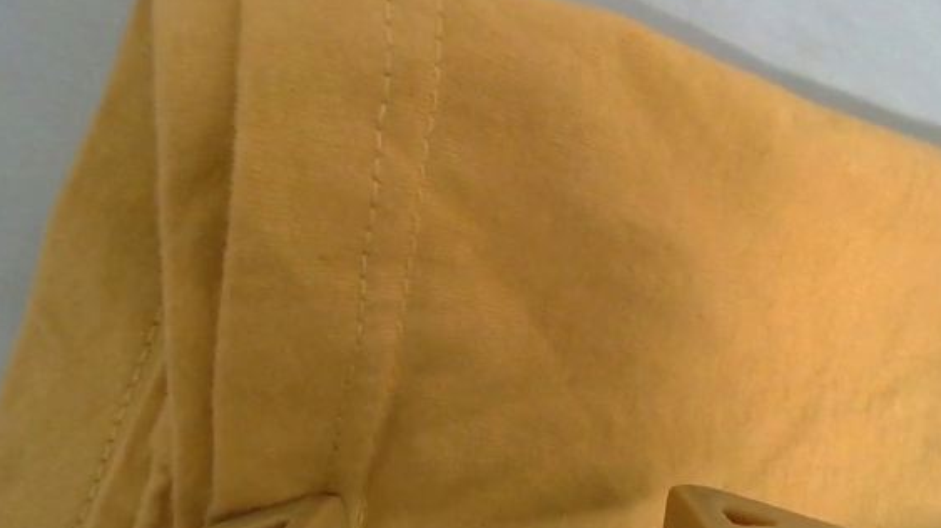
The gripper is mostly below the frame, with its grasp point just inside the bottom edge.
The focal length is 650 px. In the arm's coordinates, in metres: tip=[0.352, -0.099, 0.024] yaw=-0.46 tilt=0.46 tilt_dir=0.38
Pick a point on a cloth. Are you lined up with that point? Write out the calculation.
Cloth: pixel (635, 303)
Where the gripper would land: (487, 500)
Offset right in the image ≈ 0.023 m
Offset up in the image ≈ 0.029 m
Image right, in the arm's axes = (cos(yaw), sin(yaw)) = (cos(-0.46), sin(-0.46)) = (0.896, -0.444)
Image up, in the arm's axes = (-sin(yaw), cos(yaw)) = (0.444, 0.896)
Move = offset right × image right + offset up × image up = 0.023 × (0.896, -0.444) + 0.029 × (0.444, 0.896) = (0.033, 0.016) m
Goal = tip + move = (0.352, -0.099) + (0.033, 0.016) = (0.385, -0.083) m
Distance to move = √(0.033² + 0.016²) = 0.037 m
Lined up (within 0.02 m)? 0.037 ≥ 0.02, so no
